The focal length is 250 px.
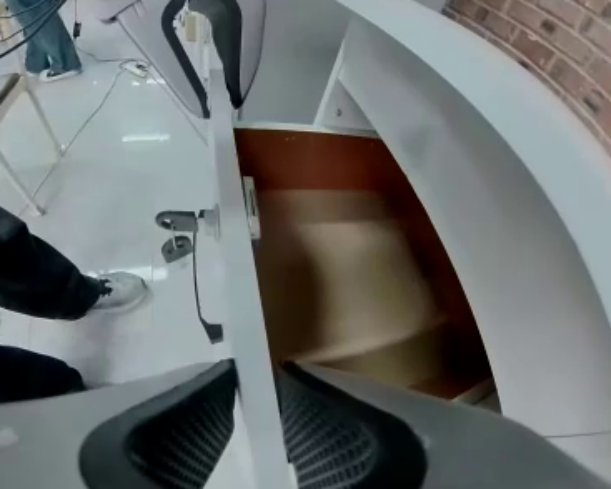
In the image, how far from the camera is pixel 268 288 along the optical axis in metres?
0.264

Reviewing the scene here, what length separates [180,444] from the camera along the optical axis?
0.060 metres

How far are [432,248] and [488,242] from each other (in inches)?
9.37

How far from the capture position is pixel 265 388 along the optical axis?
0.099m

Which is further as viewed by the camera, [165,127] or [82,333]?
[165,127]

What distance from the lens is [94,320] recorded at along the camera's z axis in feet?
1.782

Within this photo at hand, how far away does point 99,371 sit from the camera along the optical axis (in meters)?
0.489

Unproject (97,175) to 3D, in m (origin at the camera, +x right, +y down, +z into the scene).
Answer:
(-0.794, -0.273, 0.750)

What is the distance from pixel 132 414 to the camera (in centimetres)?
4.9

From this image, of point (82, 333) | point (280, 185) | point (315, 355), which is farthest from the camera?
point (82, 333)

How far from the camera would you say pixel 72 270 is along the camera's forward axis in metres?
0.431

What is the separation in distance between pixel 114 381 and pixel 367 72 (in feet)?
2.652

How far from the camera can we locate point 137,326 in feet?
1.905

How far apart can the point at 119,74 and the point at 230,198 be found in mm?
1739

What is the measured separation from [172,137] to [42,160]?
60.7 cm

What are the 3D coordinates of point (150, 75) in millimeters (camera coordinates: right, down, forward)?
(-870, -1008, 1126)

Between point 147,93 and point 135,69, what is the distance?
32.1 cm

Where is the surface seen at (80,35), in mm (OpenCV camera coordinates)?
(-1874, -1878, 1256)

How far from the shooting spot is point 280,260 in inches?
11.16

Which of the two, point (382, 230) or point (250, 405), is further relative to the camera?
point (382, 230)

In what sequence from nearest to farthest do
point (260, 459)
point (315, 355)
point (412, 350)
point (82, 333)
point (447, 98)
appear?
1. point (260, 459)
2. point (447, 98)
3. point (315, 355)
4. point (412, 350)
5. point (82, 333)

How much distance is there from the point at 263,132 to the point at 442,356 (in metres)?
0.332
